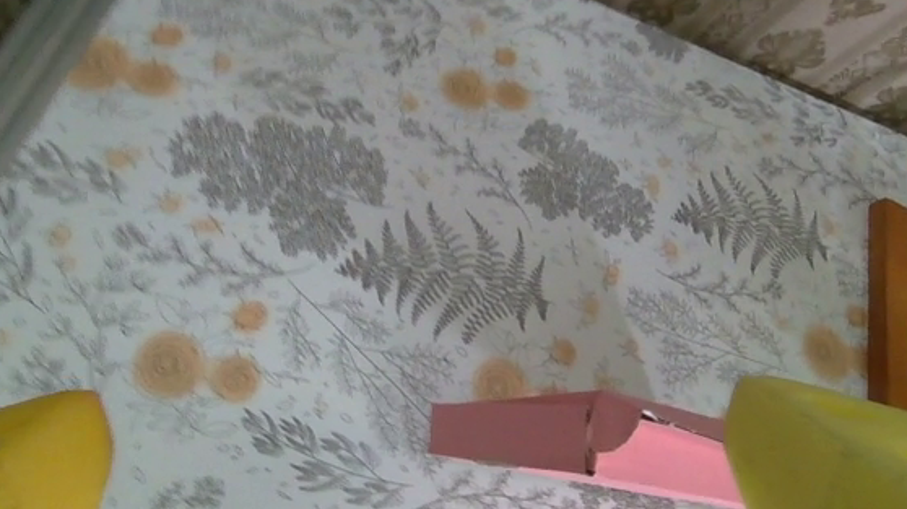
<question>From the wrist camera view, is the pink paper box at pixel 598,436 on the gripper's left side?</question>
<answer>no</answer>
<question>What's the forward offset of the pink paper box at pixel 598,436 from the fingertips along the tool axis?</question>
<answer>11.6 cm</answer>
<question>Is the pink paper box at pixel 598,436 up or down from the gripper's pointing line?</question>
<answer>down</answer>
